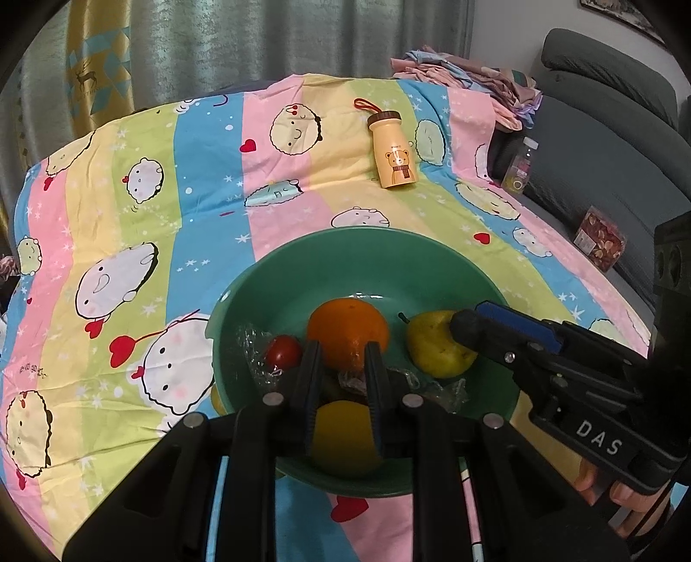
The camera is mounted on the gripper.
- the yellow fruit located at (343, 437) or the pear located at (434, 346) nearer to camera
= yellow fruit
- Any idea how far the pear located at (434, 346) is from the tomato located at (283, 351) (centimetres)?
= 11.6
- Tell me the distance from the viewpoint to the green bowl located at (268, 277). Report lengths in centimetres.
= 20.4
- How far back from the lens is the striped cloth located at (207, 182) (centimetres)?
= 38.0
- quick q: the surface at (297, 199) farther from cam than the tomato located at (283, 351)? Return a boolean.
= True
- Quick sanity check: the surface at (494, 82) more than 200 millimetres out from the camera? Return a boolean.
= True
